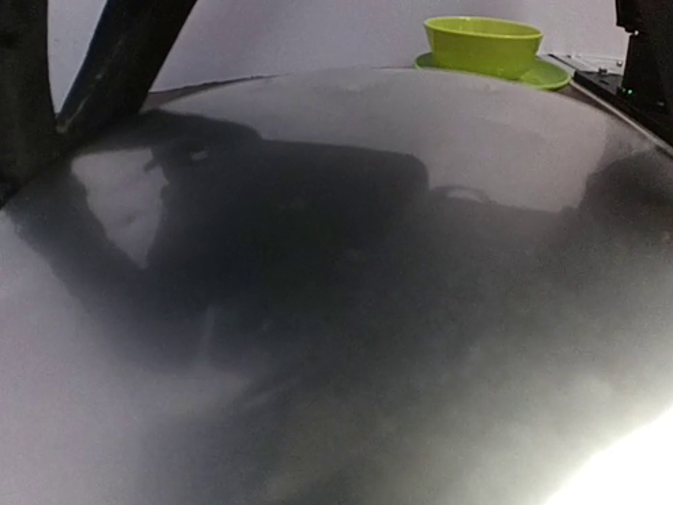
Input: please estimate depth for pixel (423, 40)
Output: Looks like 20.1 inches.
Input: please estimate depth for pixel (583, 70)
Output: Looks like 18.1 inches.
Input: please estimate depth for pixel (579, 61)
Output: Looks like 19.5 inches.
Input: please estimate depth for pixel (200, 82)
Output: Looks like 20.8 inches.
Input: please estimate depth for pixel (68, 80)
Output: Looks like 19.9 inches.
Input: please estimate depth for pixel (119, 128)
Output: Looks like 2.7 inches.
